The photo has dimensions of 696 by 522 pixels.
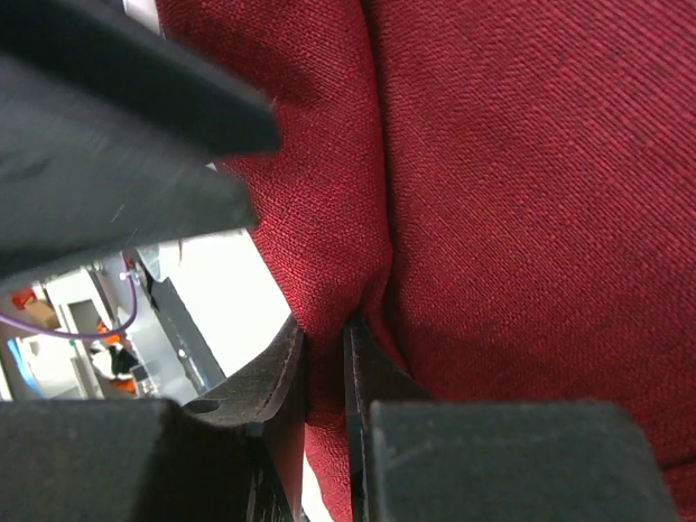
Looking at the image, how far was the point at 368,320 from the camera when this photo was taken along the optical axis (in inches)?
5.24

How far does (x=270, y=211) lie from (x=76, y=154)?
0.174 ft

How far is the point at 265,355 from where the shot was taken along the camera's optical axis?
103 mm

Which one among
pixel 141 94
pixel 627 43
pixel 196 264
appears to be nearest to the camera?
pixel 627 43

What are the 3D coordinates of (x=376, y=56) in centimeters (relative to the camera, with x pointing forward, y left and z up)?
(11.1, -0.7, 5.2)

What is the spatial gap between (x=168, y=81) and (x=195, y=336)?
0.35 metres

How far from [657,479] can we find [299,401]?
0.08 meters

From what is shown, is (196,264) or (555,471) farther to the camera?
(196,264)

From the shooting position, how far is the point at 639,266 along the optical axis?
0.259ft

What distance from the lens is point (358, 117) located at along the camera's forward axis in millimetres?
110

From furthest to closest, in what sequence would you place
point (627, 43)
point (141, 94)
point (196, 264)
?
point (196, 264) > point (141, 94) > point (627, 43)

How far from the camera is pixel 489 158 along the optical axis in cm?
9.6

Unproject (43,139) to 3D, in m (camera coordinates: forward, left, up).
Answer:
(0.065, 0.046, 0.018)

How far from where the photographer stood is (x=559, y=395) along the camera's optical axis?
101 mm

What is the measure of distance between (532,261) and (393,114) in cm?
5.0

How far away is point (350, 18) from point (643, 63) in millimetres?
63

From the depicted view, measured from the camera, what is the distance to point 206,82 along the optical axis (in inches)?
3.48

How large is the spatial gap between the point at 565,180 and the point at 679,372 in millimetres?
41

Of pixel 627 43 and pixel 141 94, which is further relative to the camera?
pixel 141 94

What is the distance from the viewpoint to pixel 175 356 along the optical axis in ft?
1.71

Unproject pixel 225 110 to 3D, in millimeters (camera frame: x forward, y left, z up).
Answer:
(93, 26, 32)

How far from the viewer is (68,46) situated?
3.30 inches

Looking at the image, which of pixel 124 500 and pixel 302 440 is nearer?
pixel 124 500
